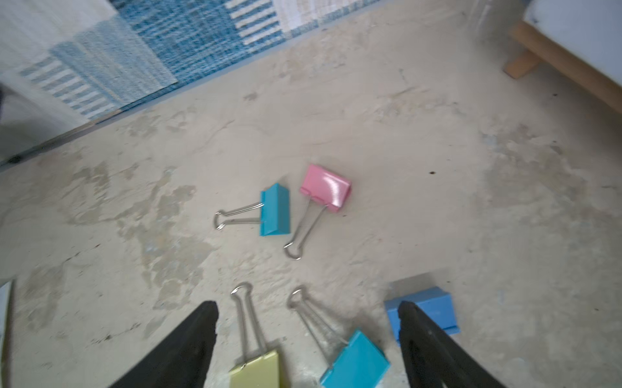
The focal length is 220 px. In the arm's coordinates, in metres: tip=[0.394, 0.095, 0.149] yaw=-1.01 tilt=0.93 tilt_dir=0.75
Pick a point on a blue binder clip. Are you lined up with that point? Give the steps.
Blue binder clip: at (273, 221)
Where the gripper would land, going straight down: (341, 309)
Error right in the image ≈ -0.066 m
Error up in the image ≈ 0.078 m
Image right, in the arm's axes = (cos(yaw), sin(yaw)) = (cos(-1.01), sin(-1.01)) = (0.532, -0.847)
Image up, in the arm's axes = (-sin(yaw), cos(yaw)) = (0.847, 0.532)
Move = error right × image right + error up × image up = -0.066 × (0.532, -0.847) + 0.078 × (0.847, 0.532) = (0.031, 0.097) m
Goal = tip + move = (0.394, 0.095) + (0.031, 0.097) = (0.425, 0.192) m
Distance to move = √(0.031² + 0.097²) = 0.102 m
Lined up (within 0.02 m)? 0.102 ≥ 0.02, so no
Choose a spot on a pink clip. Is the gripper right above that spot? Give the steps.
Pink clip: at (325, 186)
Where the gripper would land, going straight down: (341, 309)
Error right in the image ≈ -0.009 m
Error up in the image ≈ 0.110 m
Image right, in the arm's axes = (cos(yaw), sin(yaw)) = (cos(-1.01), sin(-1.01)) = (0.532, -0.847)
Image up, in the arm's axes = (-sin(yaw), cos(yaw)) = (0.847, 0.532)
Move = error right × image right + error up × image up = -0.009 × (0.532, -0.847) + 0.110 × (0.847, 0.532) = (0.088, 0.066) m
Goal = tip + move = (0.394, 0.095) + (0.088, 0.066) = (0.482, 0.161) m
Distance to move = √(0.088² + 0.066²) = 0.110 m
Lined up (within 0.02 m)? 0.110 ≥ 0.02, so no
